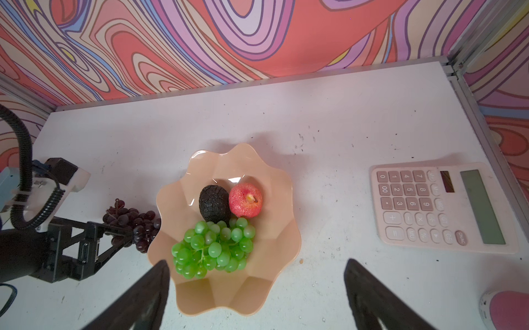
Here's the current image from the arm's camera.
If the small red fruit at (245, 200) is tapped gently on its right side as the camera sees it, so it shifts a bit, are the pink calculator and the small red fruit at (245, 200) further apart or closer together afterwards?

Further apart

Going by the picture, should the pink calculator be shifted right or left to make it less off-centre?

Left

